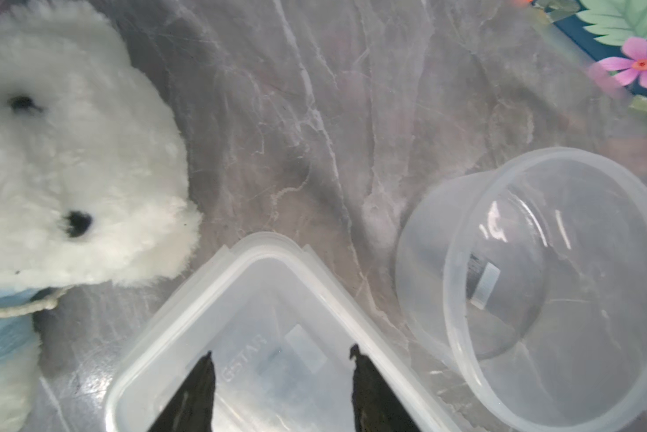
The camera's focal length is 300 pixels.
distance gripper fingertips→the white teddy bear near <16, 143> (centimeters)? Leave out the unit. 13.0
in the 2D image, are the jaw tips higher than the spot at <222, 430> yes
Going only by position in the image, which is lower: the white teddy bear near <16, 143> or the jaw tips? the jaw tips
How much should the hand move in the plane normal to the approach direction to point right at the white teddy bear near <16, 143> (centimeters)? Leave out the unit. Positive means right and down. [-10.6, -5.6]
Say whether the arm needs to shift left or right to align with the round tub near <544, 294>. right
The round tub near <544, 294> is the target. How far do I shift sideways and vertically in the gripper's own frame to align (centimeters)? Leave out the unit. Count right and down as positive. [22.3, 9.5]
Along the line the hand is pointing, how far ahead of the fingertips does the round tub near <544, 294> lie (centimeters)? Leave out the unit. 13.4
